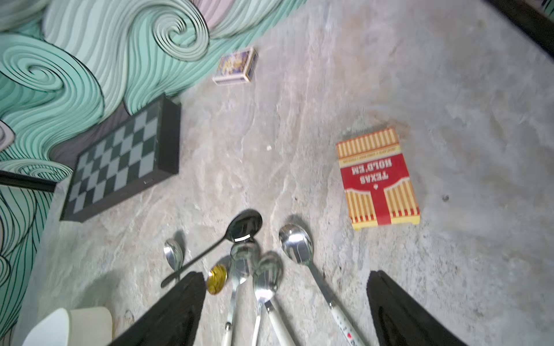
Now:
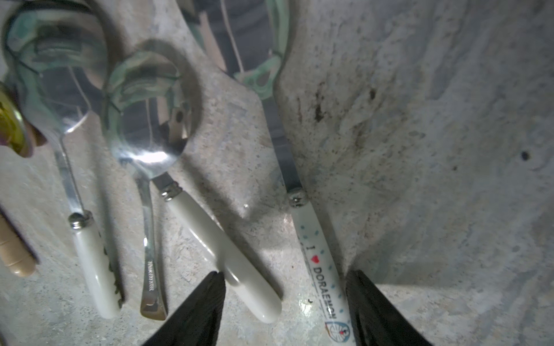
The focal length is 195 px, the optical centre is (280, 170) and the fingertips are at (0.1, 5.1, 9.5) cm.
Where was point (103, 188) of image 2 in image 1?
[237, 312]
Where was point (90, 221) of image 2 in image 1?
[231, 327]
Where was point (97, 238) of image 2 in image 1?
[230, 339]
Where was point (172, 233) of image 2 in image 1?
[263, 338]
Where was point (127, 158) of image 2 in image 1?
[259, 293]
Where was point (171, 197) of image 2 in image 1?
[271, 311]
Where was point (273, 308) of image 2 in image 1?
out of view
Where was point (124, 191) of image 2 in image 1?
[246, 313]
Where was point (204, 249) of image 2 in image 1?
[280, 342]
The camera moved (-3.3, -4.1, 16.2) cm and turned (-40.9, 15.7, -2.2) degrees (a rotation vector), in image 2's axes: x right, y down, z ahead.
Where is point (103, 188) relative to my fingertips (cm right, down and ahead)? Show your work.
Match in image 1: (237, 312)
Lens distortion: small
With the camera's turn undone = (237, 312) rotated by (40.9, -15.7, 2.2) degrees = (187, 155)
Disparity in x = 187 - 103 = 84 px
Pixels from centre = 187 - 280 = -93 px
Depth = (focal length × move right - pixels from centre × move ahead) / disparity = (195 × (-3.3) - (-93) × 16.2) / 84 = (-643.5 - (-1506.6)) / 84 = 863.1 / 84 = 10.3 cm
Right of the camera = (x - centre x) × depth / focal length = (103 - 280) × 10.3 / 195 = -9.3 cm
Down from the camera = (y - centre y) × depth / focal length = (188 - 170) × 10.3 / 195 = 1.0 cm
From the fingertips = (right, down, depth) - fingertips = (-9.3, 1.0, 10.3) - (0.1, 5.1, 9.5) = (-9.4, -4.1, 0.8) cm
If I closed now, would that point be between the fingertips? no
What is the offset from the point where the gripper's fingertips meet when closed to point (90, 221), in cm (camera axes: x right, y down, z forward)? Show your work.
Match in image 1: (231, 327)
Lens distortion: small
With the camera's turn undone = (231, 327) rotated by (40.9, -15.7, 2.2) degrees = (184, 165)
Disparity in x = 184 - 90 = 94 px
Pixels from centre = 184 - 280 = -96 px
Depth = (focal length × move right - pixels from centre × move ahead) / disparity = (195 × (-3.3) - (-96) × 16.2) / 94 = (-643.5 - (-1555.2)) / 94 = 911.7 / 94 = 9.7 cm
Right of the camera ≈ -9.6 cm
Down from the camera ≈ 2.4 cm
From the fingertips = (right, down, depth) - fingertips = (-9.6, 2.4, 9.7) - (0.1, 5.1, 9.5) = (-9.7, -2.7, 0.2) cm
If I closed now, would that point be between the fingertips? no
